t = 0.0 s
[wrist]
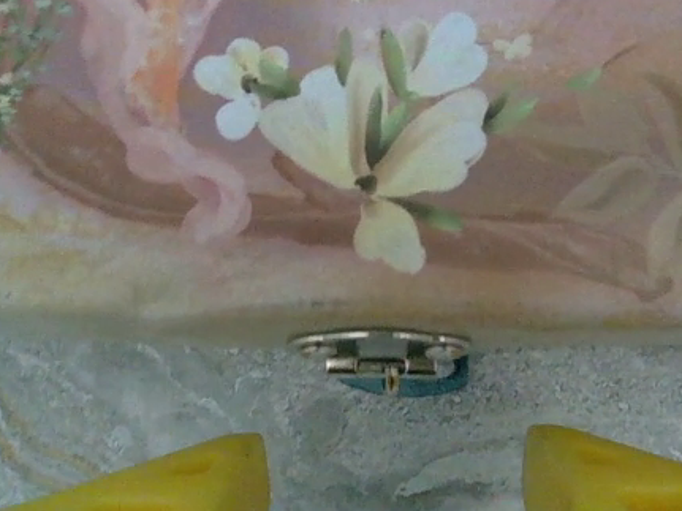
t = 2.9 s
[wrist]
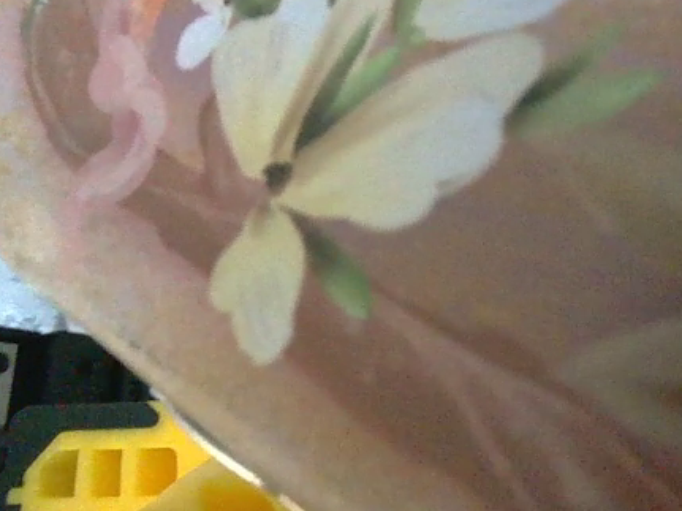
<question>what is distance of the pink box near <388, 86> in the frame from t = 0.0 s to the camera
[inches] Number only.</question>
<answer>2.9</answer>
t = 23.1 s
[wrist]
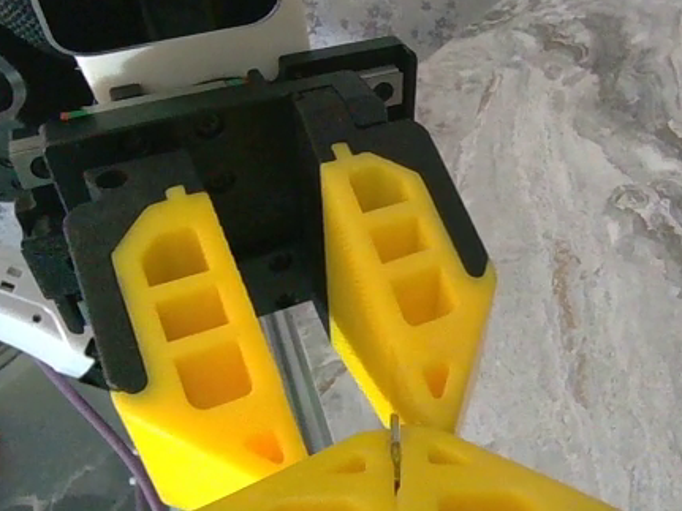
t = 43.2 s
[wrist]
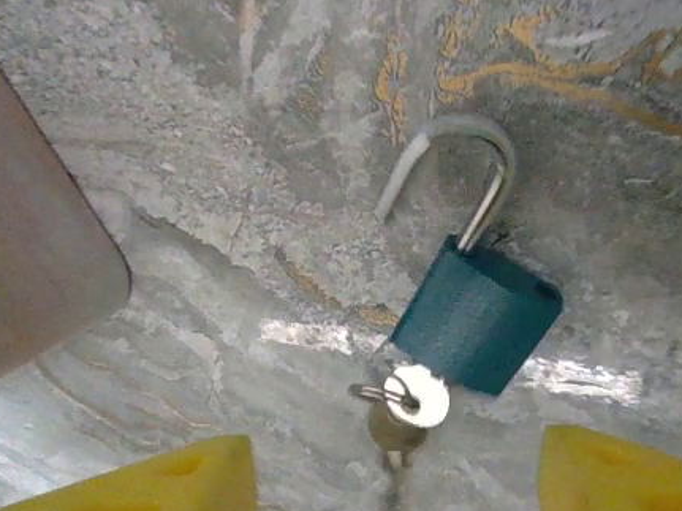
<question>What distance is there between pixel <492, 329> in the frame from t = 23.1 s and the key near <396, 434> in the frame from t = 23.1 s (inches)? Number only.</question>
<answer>14.1</answer>
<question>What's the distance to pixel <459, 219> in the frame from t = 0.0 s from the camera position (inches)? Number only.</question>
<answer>2.8</answer>
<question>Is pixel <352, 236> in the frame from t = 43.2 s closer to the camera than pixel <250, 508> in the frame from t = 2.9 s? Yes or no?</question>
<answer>no</answer>
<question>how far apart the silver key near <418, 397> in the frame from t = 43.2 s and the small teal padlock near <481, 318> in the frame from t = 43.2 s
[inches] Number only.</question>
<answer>1.3</answer>
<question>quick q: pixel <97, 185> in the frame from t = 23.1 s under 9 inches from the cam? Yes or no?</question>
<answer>yes</answer>
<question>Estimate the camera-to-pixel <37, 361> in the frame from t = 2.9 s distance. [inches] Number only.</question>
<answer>7.6</answer>
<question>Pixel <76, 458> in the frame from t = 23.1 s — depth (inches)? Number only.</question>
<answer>24.9</answer>
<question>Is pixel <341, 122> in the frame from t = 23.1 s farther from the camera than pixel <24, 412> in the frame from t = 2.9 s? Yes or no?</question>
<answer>no</answer>
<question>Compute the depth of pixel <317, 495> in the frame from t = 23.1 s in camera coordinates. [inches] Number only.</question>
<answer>2.9</answer>
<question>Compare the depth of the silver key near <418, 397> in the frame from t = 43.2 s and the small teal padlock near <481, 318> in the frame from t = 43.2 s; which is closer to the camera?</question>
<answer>small teal padlock</answer>
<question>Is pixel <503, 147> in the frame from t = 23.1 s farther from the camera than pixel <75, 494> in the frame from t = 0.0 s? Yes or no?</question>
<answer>yes</answer>
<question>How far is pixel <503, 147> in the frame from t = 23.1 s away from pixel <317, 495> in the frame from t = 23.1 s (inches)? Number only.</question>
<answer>19.0</answer>
